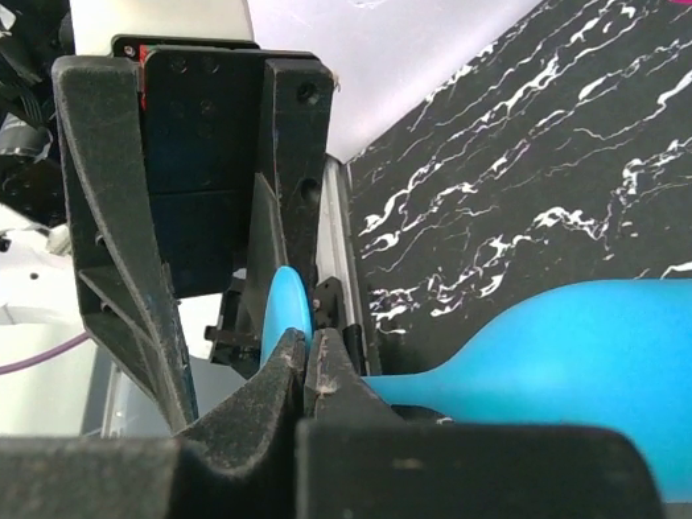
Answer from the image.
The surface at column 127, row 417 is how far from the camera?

Roughly 90.2 cm from the viewpoint.

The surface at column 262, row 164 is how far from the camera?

Its depth is about 20.1 cm.

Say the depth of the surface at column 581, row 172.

Around 48.0 cm.

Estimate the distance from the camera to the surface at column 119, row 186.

The surface at column 119, row 186 sits about 16.9 cm away.

